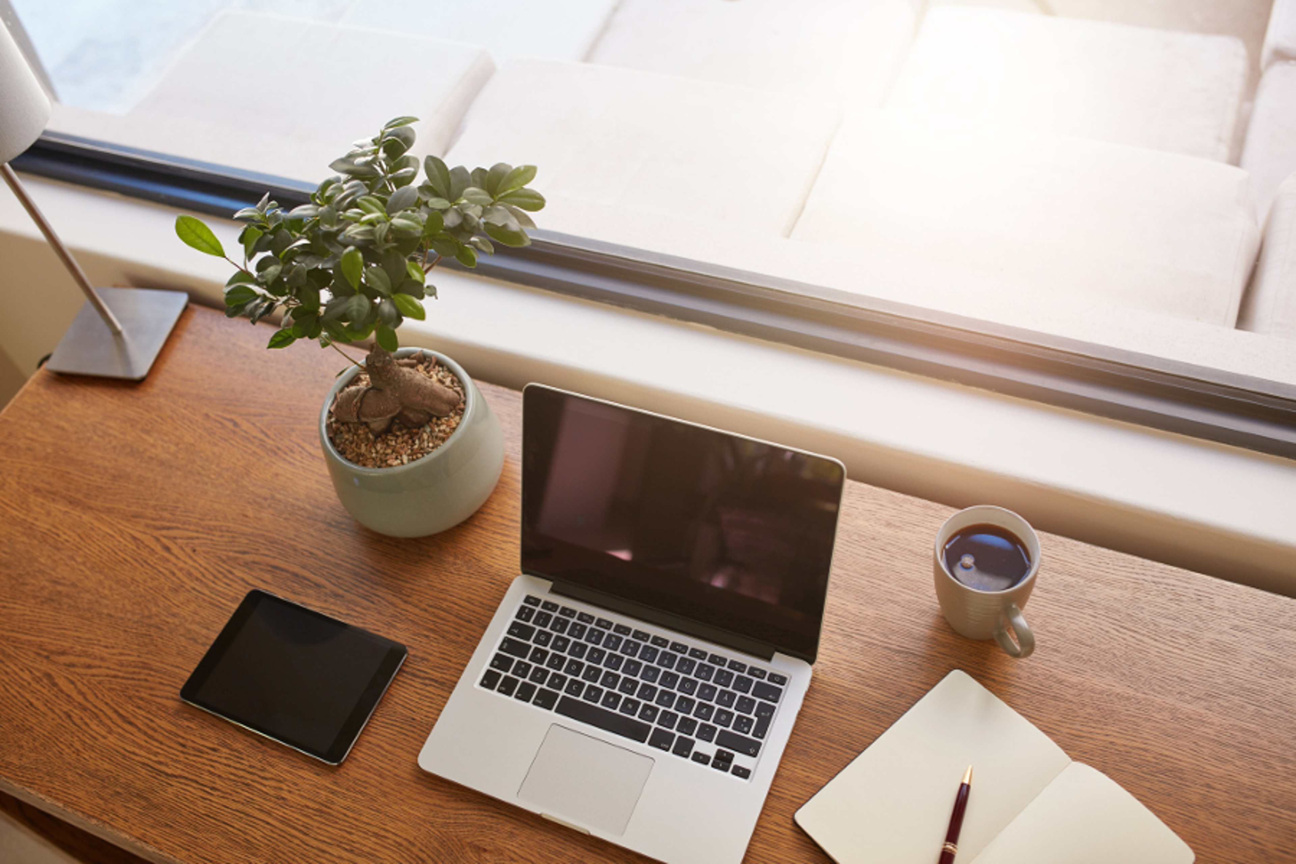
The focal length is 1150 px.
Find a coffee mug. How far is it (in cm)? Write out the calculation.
Position in the image: (988, 575)
Edge pixels: (976, 507), (1008, 653)
Apparent span = sqrt((1008 - 976)^2 + (653 - 507)^2) = 149 px
Physical span ≈ 14.7 cm
Depth = focal length * physical span / apparent span = 1150 * 14.7 / 149 = 113.5 cm
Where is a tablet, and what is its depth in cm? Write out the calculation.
Position in the image: (294, 676)
Edge pixels: (198, 664), (385, 689)
Apparent span = sqrt((385 - 198)^2 + (689 - 664)^2) = 189 px
Physical span ≈ 19.3 cm
Depth = focal length * physical span / apparent span = 1150 * 19.3 / 189 = 117.4 cm
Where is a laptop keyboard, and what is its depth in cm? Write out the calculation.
Position in the image: (637, 685)
Edge pixels: (502, 641), (769, 727)
Apparent span = sqrt((769 - 502)^2 + (727 - 641)^2) = 281 px
Physical span ≈ 27.7 cm
Depth = focal length * physical span / apparent span = 1150 * 27.7 / 281 = 113.4 cm
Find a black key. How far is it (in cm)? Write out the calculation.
Position in the image: (604, 719)
Edge pixels: (559, 703), (647, 735)
Apparent span = sqrt((647 - 559)^2 + (735 - 703)^2) = 94 px
Physical span ≈ 9.1 cm
Depth = focal length * physical span / apparent span = 1150 * 9.1 / 94 = 111.3 cm
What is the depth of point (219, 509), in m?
1.32
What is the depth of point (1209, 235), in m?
1.45
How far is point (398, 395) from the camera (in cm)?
120.7
